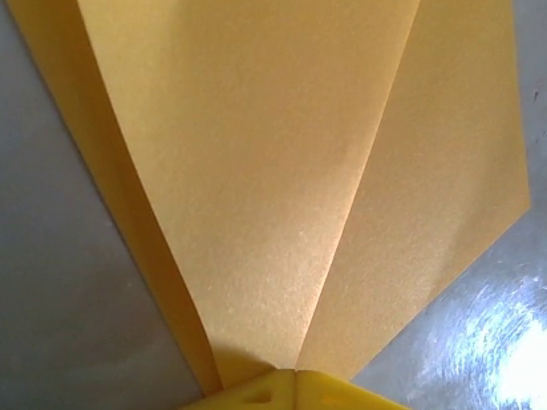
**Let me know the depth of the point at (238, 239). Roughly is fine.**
8cm

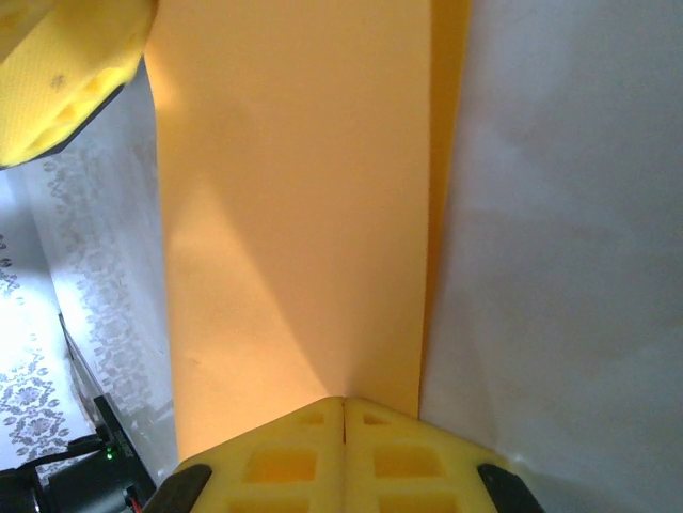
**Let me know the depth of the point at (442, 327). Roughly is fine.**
7cm

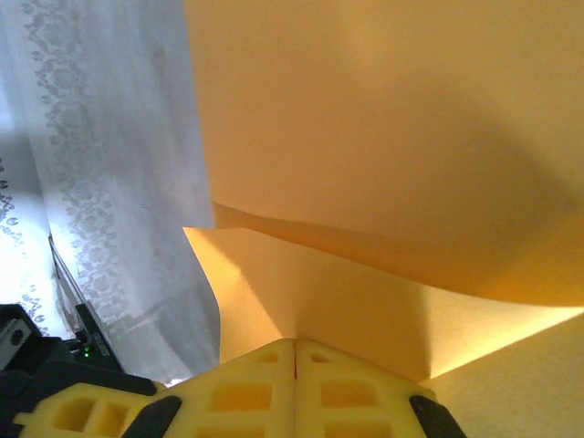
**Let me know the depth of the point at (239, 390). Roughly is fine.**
7cm

